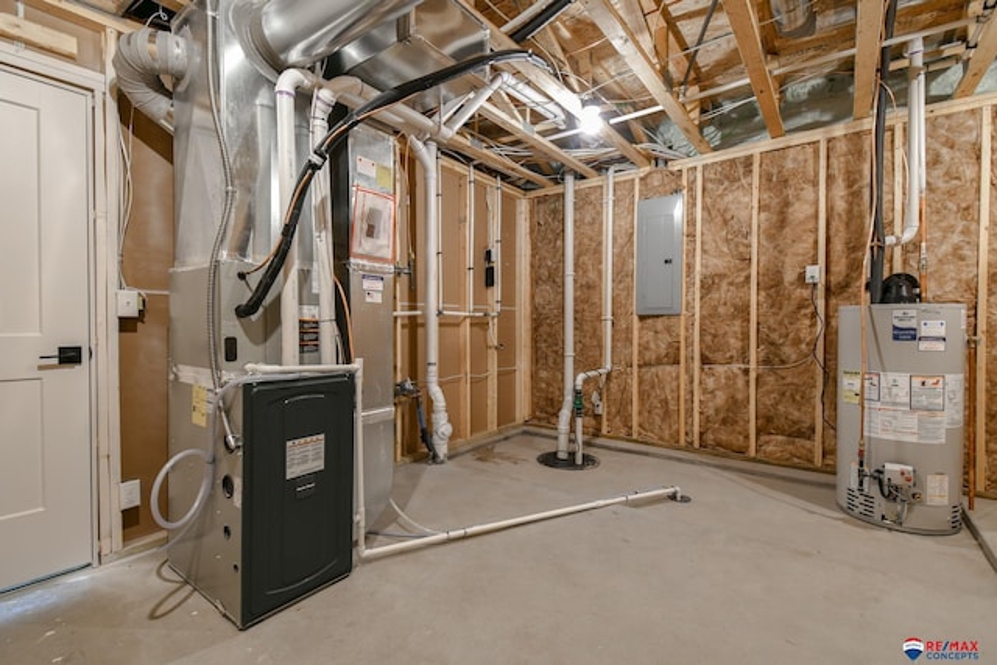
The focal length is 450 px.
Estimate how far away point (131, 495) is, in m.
2.12
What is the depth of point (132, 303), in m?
2.09
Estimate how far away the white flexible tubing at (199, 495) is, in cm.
174.6
